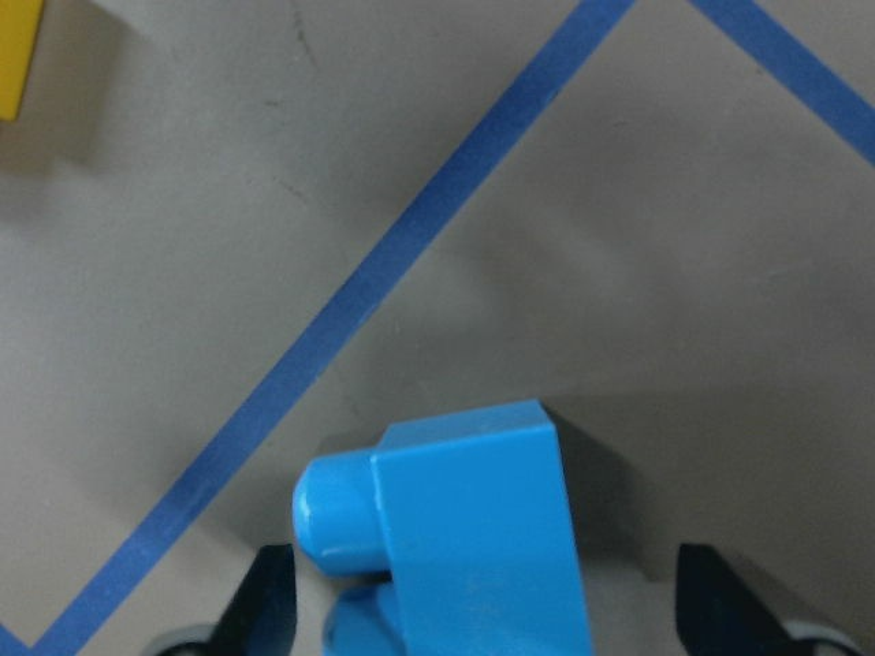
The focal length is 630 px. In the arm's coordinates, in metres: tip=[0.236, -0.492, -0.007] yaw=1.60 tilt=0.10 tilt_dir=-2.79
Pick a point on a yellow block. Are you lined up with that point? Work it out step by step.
Yellow block: at (22, 28)
Spot straight below the gripper: (490, 557)
Gap right in the picture ≈ -0.107 m
Gap up in the picture ≈ 0.131 m
Picture right, in the arm's axes = (cos(yaw), sin(yaw)) = (cos(1.60), sin(1.60)) = (-0.029, 1.000)
Picture up, in the arm's axes = (-sin(yaw), cos(yaw)) = (-1.000, -0.029)
Move = gap right × picture right + gap up × picture up = -0.107 × (-0.029, 1.000) + 0.131 × (-1.000, -0.029) = (-0.128, -0.111) m
Target = tip + move = (0.236, -0.492) + (-0.128, -0.111) = (0.108, -0.603) m
Distance to move = √((-0.128)² + (-0.111)²) = 0.169 m
Lined up (within 0.02 m)? 0.169 ≥ 0.02, so no
